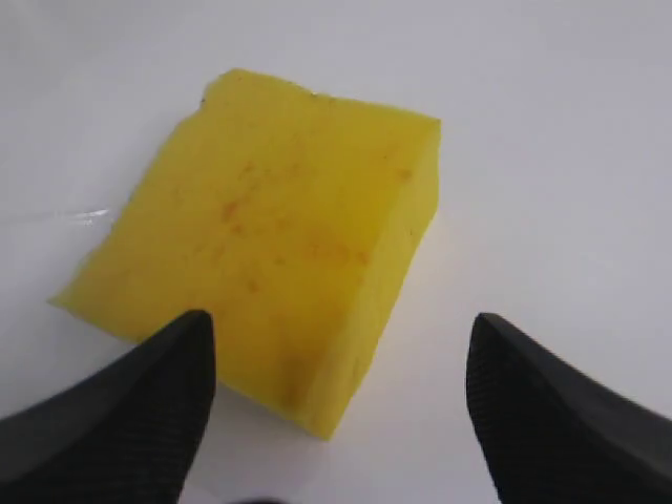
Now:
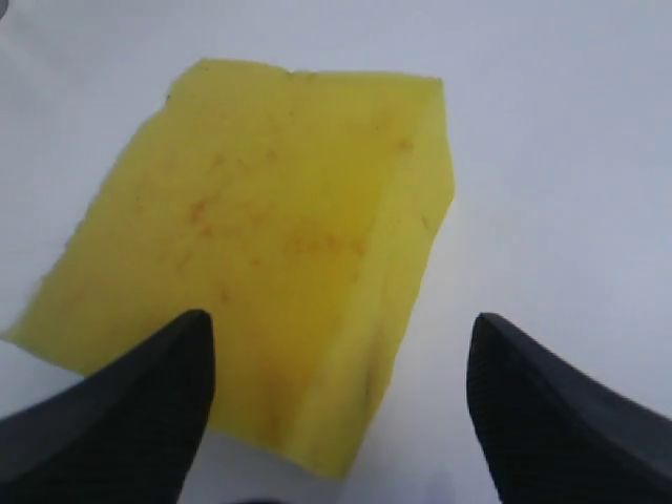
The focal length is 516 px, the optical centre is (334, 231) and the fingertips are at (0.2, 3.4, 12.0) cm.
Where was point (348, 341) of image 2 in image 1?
[350, 333]
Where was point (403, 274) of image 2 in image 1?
[392, 277]
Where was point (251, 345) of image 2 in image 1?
[273, 329]
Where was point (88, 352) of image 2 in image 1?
[130, 323]
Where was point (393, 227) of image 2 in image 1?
[390, 241]
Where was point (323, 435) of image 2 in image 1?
[323, 406]
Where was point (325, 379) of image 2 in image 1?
[331, 364]
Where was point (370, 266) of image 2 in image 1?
[370, 273]
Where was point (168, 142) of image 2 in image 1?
[203, 147]
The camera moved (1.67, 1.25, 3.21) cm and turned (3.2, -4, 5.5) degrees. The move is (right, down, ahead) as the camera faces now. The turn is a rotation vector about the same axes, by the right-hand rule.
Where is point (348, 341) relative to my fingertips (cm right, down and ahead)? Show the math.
Match in image 1: (350, 333)
Lens distortion: small
Without the rotation = (350, 333) rotated by (-3.2, 4, -5.5) degrees = (398, 360)
Shift in x = 398 − 348 = 50 px
Pixels from centre = 398 − 334 = 64 px
Depth = (focal length × move right − pixels from centre × move ahead) ÷ shift = (516 × 1.67 − 64 × 3.21) ÷ 50 = (861.72 − 205.44) ÷ 50 = 656.28 ÷ 50 = 13.1 cm
Right of the camera = (x − centre x) × depth ÷ focal length = (348 − 334) × 13.1 ÷ 516 = 0.4 cm
Down from the camera = (y − centre y) × depth ÷ focal length = (341 − 231) × 13.1 ÷ 516 = 2.8 cm
Offset = (right, down, depth) − fingertips = (0.4, 2.8, 13.1) − (0.2, 3.4, 12.0) = (0.2, -0.6, 1.1) cm
Between the fingers? maybe
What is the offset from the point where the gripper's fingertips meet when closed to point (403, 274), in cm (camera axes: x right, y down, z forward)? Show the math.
Match in image 1: (392, 277)
Lens distortion: small
Without the rotation = (392, 277) rotated by (-3.2, 4, -5.5) degrees = (435, 299)
Shift in x = 435 − 403 = 32 px
Pixels from centre = 435 − 334 = 101 px
Depth = (focal length × move right − pixels from centre × move ahead) ÷ shift = (516 × 1.67 − 101 × 3.21) ÷ 32 = (861.72 − 324.21) ÷ 32 = 537.51 ÷ 32 = 16.8 cm
Right of the camera = (x − centre x) × depth ÷ focal length = (403 − 334) × 16.8 ÷ 516 = 2.2 cm
Down from the camera = (y − centre y) × depth ÷ focal length = (274 − 231) × 16.8 ÷ 516 = 1.4 cm
Offset = (right, down, depth) − fingertips = (2.2, 1.4, 16.8) − (0.2, 3.4, 12.0) = (2.0, -2.0, 4.8) cm
Between the fingers? no
